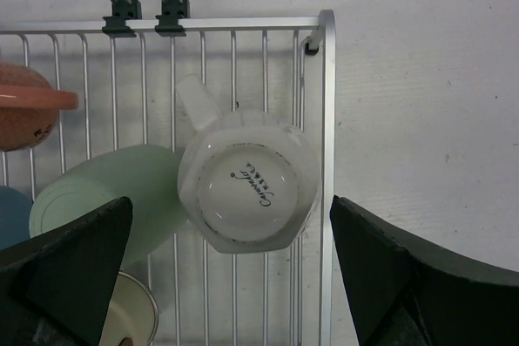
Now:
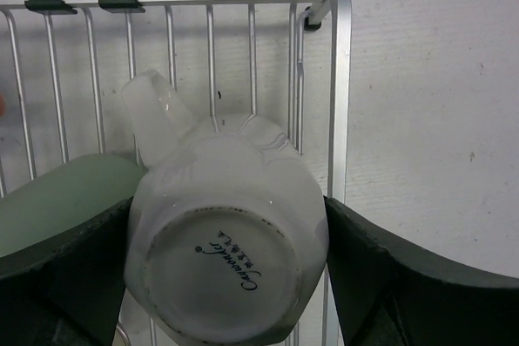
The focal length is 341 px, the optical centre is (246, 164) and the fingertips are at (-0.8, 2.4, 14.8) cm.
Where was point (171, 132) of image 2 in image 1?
[210, 109]
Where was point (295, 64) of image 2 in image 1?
[298, 79]
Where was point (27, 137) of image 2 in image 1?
[88, 134]
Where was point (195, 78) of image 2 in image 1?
[219, 91]
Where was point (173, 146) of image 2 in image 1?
[214, 117]
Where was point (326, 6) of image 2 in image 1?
[319, 32]
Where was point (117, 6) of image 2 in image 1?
[168, 30]
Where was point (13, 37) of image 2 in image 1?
[85, 56]
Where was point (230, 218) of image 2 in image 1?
[255, 153]
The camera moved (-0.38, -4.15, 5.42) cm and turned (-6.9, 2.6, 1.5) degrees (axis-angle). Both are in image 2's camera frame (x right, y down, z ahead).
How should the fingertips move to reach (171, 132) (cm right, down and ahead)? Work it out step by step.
Same point in image 1: (210, 109)
Lens distortion: small
Corrected for the turn = (210, 109) rotated by (6.9, -2.6, -1.5) degrees = (191, 67)
Disparity in y = 67 - 132 = -65 px
Pixels from centre = 67 - 164 = -97 px
Depth = (focal length × move down - pixels from centre × move ahead) / disparity = (341 × (-4.15) - (-97) × 5.42) / (-65) = (-1415.15 - (-525.74)) / (-65) = -889.41 / (-65) = 13.7 cm
Right of the camera = (x - centre x) × depth / focal length = (171 - 246) × 13.7 / 341 = -3.0 cm
Down from the camera = (y - centre y) × depth / focal length = (132 - 164) × 13.7 / 341 = -1.3 cm
From the fingertips = (right, down, depth) - fingertips = (-3.0, -1.3, 13.7) - (-0.8, 2.4, 14.8) = (-2.2, -3.7, -1.1) cm
Between the fingers? no
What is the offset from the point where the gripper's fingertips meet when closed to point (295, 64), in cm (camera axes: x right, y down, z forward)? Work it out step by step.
Same point in image 1: (298, 79)
Lens distortion: small
Corrected for the turn = (298, 79) rotated by (6.9, -2.6, -1.5) degrees = (281, 33)
Disparity in y = 33 - 64 = -31 px
Pixels from centre = 33 - 164 = -131 px
Depth = (focal length × move down - pixels from centre × move ahead) / disparity = (341 × (-4.15) - (-131) × 5.42) / (-31) = (-1415.15 - (-710.02)) / (-31) = -705.13 / (-31) = 22.7 cm
Right of the camera = (x - centre x) × depth / focal length = (295 - 246) × 22.7 / 341 = 3.3 cm
Down from the camera = (y - centre y) × depth / focal length = (64 - 164) × 22.7 / 341 = -6.7 cm
From the fingertips = (right, down, depth) - fingertips = (3.3, -6.7, 22.7) - (-0.8, 2.4, 14.8) = (4.1, -9.1, 7.9) cm
Between the fingers? no
